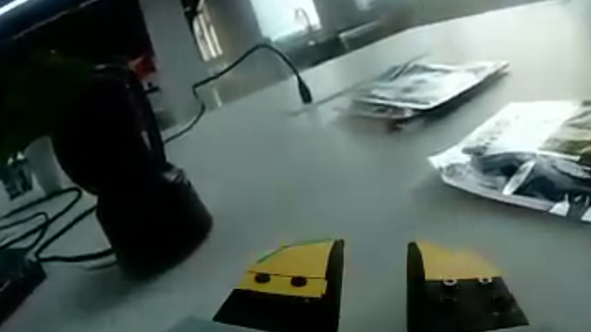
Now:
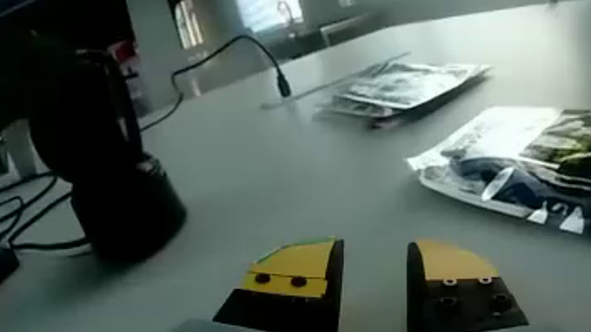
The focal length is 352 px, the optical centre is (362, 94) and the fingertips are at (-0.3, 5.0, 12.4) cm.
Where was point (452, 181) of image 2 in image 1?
[473, 178]
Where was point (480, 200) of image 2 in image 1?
[502, 195]
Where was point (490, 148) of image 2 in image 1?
[511, 143]
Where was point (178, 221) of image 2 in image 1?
[203, 230]
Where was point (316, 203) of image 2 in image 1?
[339, 206]
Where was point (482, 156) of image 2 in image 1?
[503, 152]
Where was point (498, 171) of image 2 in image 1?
[519, 166]
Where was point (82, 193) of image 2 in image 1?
[106, 205]
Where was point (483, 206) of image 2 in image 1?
[505, 201]
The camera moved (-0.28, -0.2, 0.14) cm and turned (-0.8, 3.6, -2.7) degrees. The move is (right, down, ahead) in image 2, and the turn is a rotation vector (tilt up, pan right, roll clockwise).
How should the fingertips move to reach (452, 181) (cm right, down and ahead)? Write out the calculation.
In image 1: (473, 178)
Lens distortion: small
Without the rotation = (473, 178) rotated by (0.8, -3.6, 2.7) degrees = (445, 176)
Shift in x = 445 - 452 = -7 px, too small to triangulate
Estimated depth ≈ 20.1 cm
Right of the camera ≈ 5.4 cm
Down from the camera ≈ 5.2 cm
Offset = (right, down, depth) - fingertips = (5.4, 5.2, 20.1) - (-0.3, 5.0, 12.4) = (5.7, 0.2, 7.7) cm
Between the fingers? no
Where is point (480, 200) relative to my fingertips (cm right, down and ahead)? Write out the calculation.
In image 1: (502, 195)
Lens distortion: too large to triangulate
Estimated depth ≈ 17.4 cm
Right of the camera ≈ 6.3 cm
Down from the camera ≈ 5.6 cm
Offset = (right, down, depth) - fingertips = (6.3, 5.6, 17.4) - (-0.3, 5.0, 12.4) = (6.6, 0.6, 5.0) cm
Between the fingers? no
